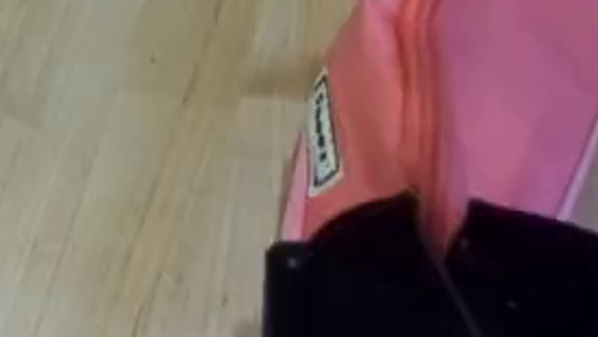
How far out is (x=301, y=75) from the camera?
0.302m

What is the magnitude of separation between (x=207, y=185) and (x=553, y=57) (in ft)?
0.401

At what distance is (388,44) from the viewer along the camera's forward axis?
0.211 metres

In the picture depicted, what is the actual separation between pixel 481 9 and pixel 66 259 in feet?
0.516

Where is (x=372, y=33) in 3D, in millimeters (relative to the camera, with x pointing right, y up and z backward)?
(20, 36, -213)

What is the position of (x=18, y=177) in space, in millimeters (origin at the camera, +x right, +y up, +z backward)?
(-101, -3, -279)

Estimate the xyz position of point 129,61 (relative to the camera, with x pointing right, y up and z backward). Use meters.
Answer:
(-0.066, 0.041, -0.301)

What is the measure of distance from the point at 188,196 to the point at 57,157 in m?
0.051

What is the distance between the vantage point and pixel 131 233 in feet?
0.895

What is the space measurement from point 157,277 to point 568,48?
5.88 inches

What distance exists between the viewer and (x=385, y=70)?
0.684 ft

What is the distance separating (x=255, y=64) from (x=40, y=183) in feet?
0.302

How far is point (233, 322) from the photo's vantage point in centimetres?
26.2

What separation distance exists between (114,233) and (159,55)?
2.92 inches

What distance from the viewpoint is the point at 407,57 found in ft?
0.684

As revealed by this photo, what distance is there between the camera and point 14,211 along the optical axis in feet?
0.899

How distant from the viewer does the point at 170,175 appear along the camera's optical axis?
0.283 metres

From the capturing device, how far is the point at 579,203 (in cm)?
28.7
